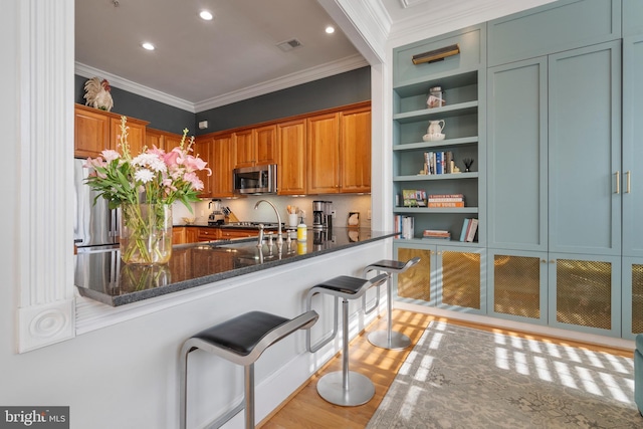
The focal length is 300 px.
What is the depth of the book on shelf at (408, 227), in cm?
339.7
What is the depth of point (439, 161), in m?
3.20
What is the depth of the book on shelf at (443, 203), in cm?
316.3
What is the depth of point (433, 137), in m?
3.21
